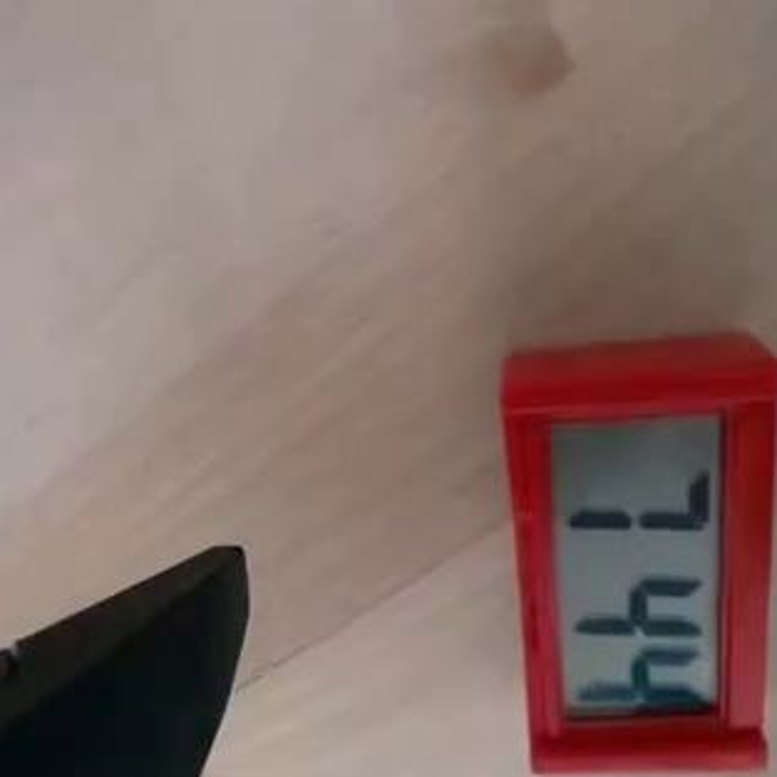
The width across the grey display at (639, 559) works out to 2.2 centimeters.
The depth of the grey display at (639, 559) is 11.1 centimeters.
